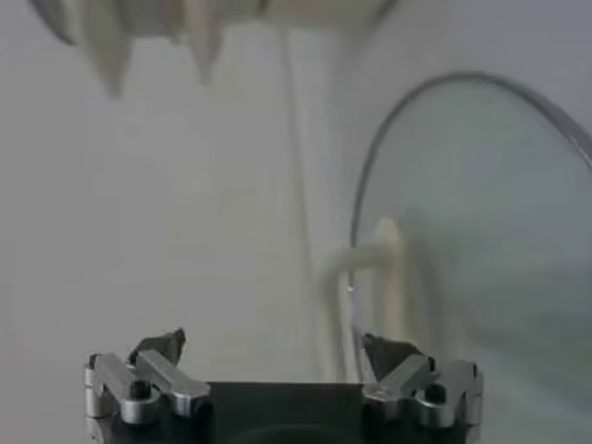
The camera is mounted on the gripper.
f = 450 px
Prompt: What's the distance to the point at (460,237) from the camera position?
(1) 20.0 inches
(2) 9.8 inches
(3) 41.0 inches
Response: (2) 9.8 inches

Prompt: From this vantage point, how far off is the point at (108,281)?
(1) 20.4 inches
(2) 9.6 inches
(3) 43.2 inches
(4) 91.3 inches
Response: (1) 20.4 inches

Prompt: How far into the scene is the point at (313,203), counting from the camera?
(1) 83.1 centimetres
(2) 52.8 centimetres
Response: (2) 52.8 centimetres

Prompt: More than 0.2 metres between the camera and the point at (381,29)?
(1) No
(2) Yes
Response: (2) Yes

